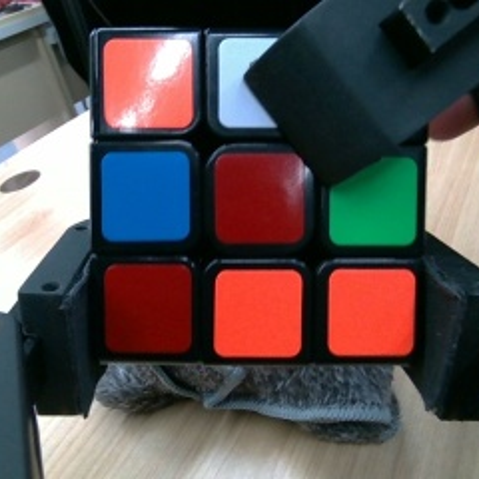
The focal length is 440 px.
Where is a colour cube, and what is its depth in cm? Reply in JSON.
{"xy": [254, 266], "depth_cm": 8.3}
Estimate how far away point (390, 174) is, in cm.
8.1
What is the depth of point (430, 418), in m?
0.18
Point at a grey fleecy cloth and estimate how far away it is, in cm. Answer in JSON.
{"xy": [336, 400], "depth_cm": 16.1}
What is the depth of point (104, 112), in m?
0.08
